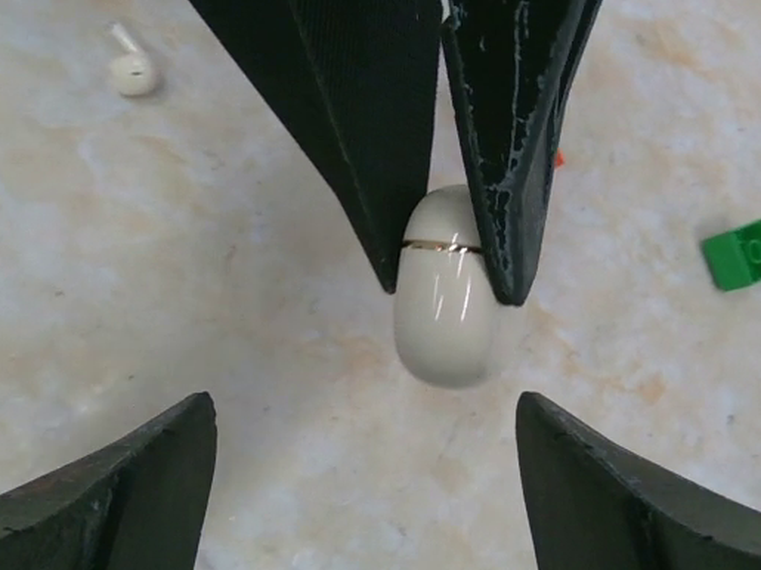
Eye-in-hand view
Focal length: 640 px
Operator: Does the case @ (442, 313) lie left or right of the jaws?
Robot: right
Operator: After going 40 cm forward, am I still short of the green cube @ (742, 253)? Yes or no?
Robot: No.
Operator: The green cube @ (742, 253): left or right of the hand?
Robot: right
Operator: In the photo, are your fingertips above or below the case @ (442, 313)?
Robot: Below.
